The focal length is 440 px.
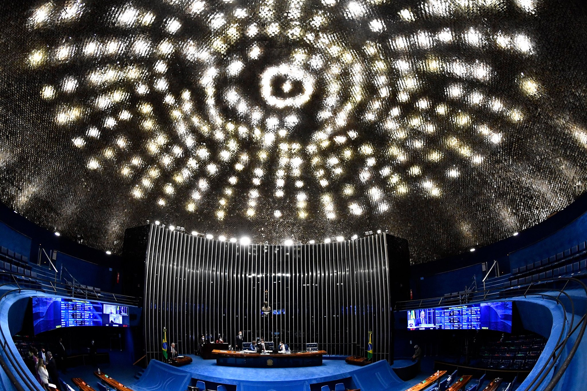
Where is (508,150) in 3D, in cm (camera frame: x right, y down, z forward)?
(841, -177, 1723)

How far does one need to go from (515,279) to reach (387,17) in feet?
38.9

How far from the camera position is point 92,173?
61.9 ft

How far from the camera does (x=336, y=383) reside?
15562 millimetres

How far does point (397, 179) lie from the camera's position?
22203 mm

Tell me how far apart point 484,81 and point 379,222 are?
11432 millimetres

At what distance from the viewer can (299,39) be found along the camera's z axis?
16.7m

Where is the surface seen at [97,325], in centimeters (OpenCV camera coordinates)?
(-727, 483, 1628)

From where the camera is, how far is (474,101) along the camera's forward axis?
16.4 m

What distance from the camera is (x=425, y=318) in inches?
776

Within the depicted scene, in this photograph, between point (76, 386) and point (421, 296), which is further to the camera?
point (421, 296)

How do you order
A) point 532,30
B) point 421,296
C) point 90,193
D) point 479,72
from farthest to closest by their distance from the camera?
point 421,296 → point 90,193 → point 479,72 → point 532,30

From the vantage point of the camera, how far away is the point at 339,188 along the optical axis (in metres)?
24.5

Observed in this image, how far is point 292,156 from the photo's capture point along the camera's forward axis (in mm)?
23188

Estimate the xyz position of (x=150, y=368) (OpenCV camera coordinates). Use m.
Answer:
(-5.81, 7.02, 17.81)

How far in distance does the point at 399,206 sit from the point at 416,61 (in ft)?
30.7

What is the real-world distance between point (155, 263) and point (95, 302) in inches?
237

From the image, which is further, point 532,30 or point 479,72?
point 479,72

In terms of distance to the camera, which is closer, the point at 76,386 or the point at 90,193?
the point at 76,386

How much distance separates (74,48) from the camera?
13.7 metres

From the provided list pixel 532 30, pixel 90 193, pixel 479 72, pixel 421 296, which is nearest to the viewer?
pixel 532 30

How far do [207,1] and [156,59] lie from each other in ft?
9.90

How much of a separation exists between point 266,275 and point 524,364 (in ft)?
49.7
